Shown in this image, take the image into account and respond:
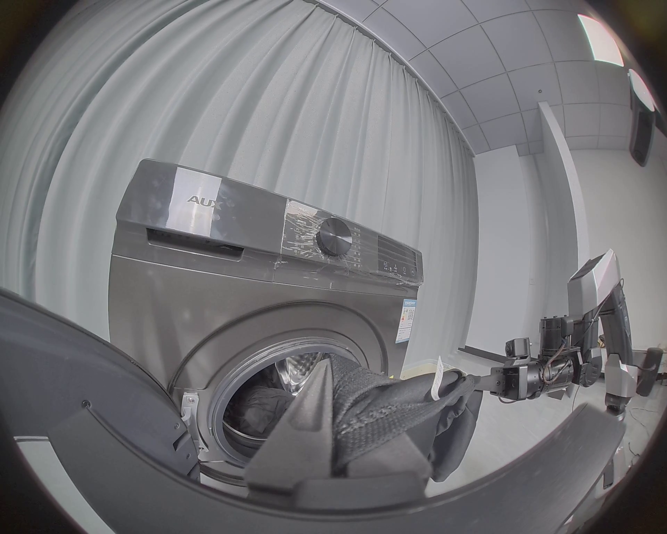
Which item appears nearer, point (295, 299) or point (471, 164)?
point (295, 299)

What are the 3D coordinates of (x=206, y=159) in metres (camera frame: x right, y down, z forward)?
(-0.461, -0.388, 0.510)

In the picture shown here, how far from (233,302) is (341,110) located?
114.6 cm

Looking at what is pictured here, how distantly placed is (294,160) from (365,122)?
0.590 metres

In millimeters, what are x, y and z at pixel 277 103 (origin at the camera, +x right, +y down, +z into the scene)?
(-264, -767, 648)

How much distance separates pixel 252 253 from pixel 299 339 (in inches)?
6.14

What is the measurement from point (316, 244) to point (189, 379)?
27.6 cm

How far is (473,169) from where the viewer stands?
2.150 metres

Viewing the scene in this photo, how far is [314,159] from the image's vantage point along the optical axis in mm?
767

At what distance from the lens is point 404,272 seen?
0.399m

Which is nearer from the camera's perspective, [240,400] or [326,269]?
[326,269]

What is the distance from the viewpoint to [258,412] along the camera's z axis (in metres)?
0.388

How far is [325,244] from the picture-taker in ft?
0.870

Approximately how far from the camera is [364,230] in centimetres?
34.1

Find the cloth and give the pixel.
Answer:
[378, 410]

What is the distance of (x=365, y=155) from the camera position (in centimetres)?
91.6

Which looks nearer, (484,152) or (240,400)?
(240,400)

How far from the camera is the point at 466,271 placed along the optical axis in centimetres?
176.7
